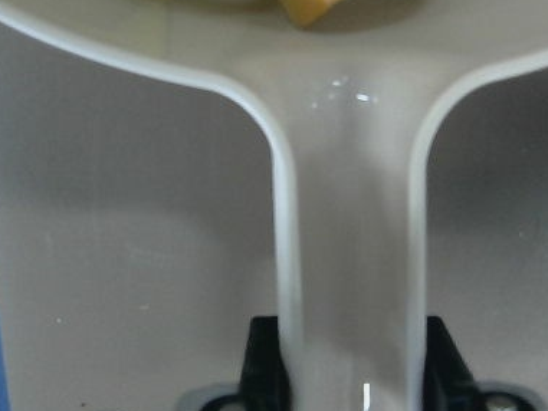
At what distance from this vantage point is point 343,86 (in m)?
0.146

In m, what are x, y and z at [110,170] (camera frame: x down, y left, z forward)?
(-0.011, 0.049, 0.203)

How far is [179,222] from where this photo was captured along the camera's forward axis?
8.23 inches

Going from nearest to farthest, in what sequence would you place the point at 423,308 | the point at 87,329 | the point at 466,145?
the point at 423,308
the point at 466,145
the point at 87,329

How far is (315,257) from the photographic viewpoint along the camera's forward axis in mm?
146

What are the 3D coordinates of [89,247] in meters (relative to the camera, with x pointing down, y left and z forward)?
(0.013, 0.057, 0.212)

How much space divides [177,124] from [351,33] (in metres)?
0.059

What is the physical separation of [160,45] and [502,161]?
0.112 meters

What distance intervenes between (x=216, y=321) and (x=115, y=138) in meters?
0.067

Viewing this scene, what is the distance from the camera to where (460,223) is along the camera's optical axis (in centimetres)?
21.0

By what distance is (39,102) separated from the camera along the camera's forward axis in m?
0.196

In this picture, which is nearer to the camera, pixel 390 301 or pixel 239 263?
pixel 390 301

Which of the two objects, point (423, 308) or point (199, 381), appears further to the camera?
point (199, 381)

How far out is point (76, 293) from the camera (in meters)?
0.217

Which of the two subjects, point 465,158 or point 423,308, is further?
point 465,158

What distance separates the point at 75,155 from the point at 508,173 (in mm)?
131

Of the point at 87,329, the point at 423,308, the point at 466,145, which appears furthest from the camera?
the point at 87,329

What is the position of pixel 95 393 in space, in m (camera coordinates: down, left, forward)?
(0.063, 0.060, 0.230)

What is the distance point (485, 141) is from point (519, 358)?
0.258 feet

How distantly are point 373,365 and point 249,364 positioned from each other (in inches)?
1.24

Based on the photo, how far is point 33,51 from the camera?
19.2 centimetres

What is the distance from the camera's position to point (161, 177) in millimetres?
204

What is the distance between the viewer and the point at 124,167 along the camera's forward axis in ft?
0.666
